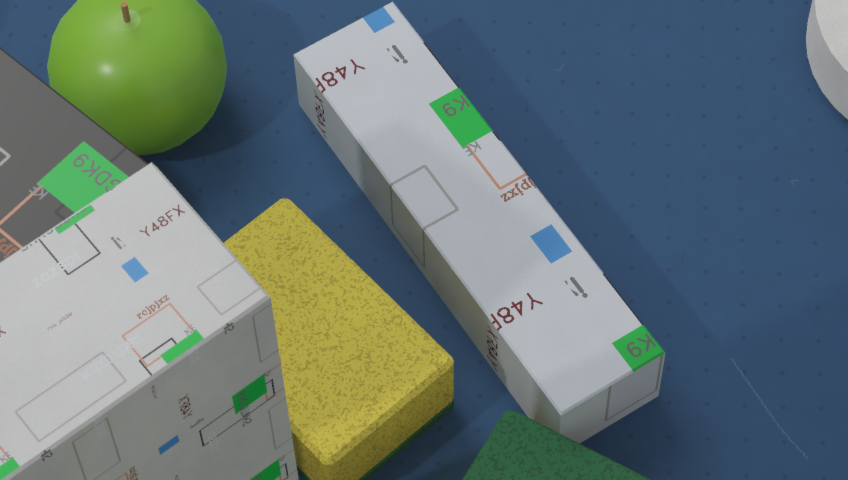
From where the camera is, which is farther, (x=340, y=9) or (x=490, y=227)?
(x=340, y=9)

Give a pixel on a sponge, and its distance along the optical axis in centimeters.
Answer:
[342,350], 82.5 centimeters

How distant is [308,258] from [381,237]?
0.179 ft

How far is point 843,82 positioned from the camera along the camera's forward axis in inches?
35.25

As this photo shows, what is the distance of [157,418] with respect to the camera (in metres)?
0.582

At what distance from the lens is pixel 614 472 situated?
81.6cm

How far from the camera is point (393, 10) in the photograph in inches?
35.36

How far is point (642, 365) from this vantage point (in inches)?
32.41

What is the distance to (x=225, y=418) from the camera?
0.609 m

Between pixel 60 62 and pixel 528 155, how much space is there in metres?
0.182

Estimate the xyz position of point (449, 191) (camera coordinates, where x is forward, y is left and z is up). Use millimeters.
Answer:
(859, -9, 18)

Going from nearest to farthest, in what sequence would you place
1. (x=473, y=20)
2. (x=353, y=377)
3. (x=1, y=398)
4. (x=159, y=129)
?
(x=1, y=398), (x=353, y=377), (x=159, y=129), (x=473, y=20)

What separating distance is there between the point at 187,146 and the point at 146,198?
0.325 m

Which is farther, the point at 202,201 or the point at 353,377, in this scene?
the point at 202,201

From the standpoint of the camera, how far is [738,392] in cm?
85.7

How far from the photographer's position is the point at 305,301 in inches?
32.88

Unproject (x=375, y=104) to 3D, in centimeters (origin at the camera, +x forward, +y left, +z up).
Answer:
(87.7, 1.8, 5.1)

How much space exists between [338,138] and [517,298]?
4.14 inches
